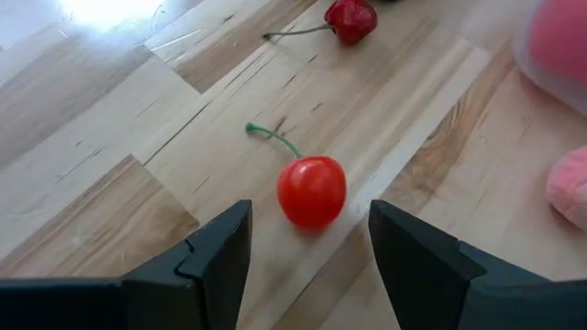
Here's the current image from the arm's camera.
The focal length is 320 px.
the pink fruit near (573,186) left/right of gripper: Right.
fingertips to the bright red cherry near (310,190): 0.4 inches.
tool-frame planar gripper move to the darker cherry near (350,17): Right: 0.7 inches and up: 2.7 inches.
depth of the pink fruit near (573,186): 4.3 inches.
